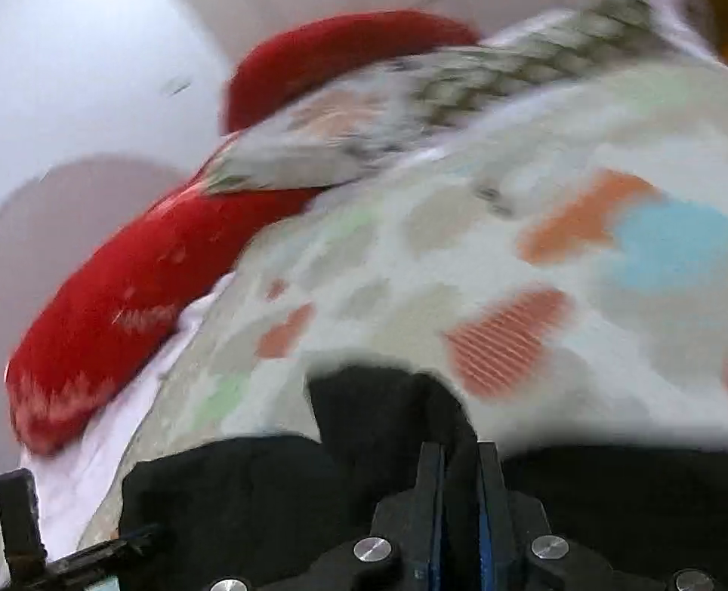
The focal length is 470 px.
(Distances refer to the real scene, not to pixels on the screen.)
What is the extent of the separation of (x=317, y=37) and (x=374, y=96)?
0.616 ft

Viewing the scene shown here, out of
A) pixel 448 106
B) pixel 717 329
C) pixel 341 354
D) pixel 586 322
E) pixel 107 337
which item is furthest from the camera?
pixel 107 337

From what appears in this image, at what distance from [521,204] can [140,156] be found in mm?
1993

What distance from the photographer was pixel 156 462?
15.92 inches

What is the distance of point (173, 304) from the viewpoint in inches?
35.43

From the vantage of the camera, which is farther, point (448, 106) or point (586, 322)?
point (448, 106)

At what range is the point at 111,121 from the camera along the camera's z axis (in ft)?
6.021

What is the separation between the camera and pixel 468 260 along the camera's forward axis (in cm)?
39.1

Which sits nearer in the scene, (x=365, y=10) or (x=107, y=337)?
(x=107, y=337)

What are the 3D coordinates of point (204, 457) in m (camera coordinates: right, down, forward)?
(-0.142, 0.134, 0.369)

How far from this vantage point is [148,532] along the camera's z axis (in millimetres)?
314

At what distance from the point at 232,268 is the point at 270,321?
14.34 inches

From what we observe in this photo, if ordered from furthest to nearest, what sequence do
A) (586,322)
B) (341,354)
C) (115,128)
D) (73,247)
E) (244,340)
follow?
(115,128)
(73,247)
(244,340)
(341,354)
(586,322)

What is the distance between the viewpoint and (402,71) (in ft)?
2.952

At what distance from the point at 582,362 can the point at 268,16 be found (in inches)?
100.14

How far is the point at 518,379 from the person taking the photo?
10.08 inches

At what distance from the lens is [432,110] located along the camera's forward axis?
2.307 ft

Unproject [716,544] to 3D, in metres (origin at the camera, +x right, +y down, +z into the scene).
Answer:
(0.123, 0.089, 0.113)

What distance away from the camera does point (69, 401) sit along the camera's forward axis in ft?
2.871

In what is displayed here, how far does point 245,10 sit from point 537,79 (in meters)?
2.204

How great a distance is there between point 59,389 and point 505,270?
3.172 ft

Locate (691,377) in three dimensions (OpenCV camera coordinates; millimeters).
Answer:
(156, 38, 182)

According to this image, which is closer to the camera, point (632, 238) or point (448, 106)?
point (632, 238)
